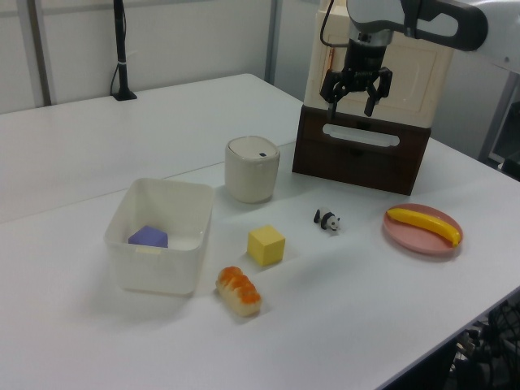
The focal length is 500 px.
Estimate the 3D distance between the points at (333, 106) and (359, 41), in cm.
14.6
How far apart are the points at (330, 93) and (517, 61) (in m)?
0.401
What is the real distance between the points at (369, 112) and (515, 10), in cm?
44.7
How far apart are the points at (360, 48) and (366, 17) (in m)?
0.165
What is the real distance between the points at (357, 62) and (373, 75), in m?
0.066
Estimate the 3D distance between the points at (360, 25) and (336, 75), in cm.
17.8
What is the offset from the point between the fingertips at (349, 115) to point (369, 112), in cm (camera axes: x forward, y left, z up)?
0.5, -4.4, 0.8
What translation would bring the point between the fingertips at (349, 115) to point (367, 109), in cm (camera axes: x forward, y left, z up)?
1.0, -4.1, 1.6
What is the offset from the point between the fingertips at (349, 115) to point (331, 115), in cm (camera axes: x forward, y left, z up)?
-2.5, 4.2, -0.4
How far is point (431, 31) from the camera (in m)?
0.718
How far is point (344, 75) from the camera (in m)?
1.002
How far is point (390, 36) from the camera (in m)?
0.943
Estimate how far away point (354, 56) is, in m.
0.971
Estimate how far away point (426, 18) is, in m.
0.716
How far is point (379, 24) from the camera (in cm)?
78.7
